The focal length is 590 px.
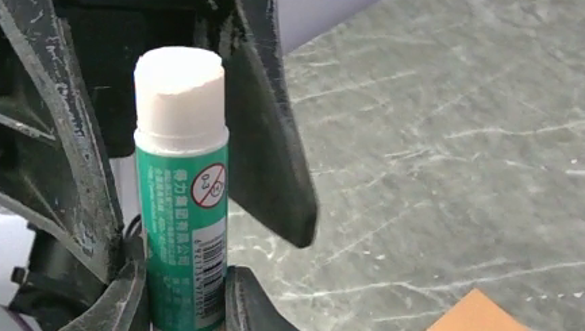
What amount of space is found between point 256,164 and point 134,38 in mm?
62

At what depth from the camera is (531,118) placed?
521 millimetres

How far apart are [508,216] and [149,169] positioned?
0.409 meters

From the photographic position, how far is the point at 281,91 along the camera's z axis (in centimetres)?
16.4

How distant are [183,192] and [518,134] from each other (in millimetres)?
451

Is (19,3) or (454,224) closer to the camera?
(19,3)

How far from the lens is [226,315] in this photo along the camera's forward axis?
0.126 m

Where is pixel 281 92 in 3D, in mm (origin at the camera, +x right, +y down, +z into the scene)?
(-4, -20, 164)

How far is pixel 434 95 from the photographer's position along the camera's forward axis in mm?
580

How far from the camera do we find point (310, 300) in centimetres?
50.1

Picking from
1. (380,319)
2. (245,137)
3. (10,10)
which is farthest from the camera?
(380,319)

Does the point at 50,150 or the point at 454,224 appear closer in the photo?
the point at 50,150

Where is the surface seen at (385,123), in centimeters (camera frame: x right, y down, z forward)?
(8.7, -3.9, 58.4)

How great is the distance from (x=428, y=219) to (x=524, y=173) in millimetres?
81

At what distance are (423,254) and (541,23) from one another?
9.94 inches

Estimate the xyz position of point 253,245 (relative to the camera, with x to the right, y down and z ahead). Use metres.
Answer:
(-0.039, 0.077, 0.563)

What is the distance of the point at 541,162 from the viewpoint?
19.36 inches

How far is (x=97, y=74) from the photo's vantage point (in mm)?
186

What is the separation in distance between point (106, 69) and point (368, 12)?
548mm

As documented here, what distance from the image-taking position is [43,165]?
0.151 metres

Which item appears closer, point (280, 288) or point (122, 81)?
point (122, 81)

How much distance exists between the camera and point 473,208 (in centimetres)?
49.1

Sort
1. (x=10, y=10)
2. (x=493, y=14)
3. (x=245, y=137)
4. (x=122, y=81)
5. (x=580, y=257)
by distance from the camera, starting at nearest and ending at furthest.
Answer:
(x=10, y=10)
(x=245, y=137)
(x=122, y=81)
(x=580, y=257)
(x=493, y=14)
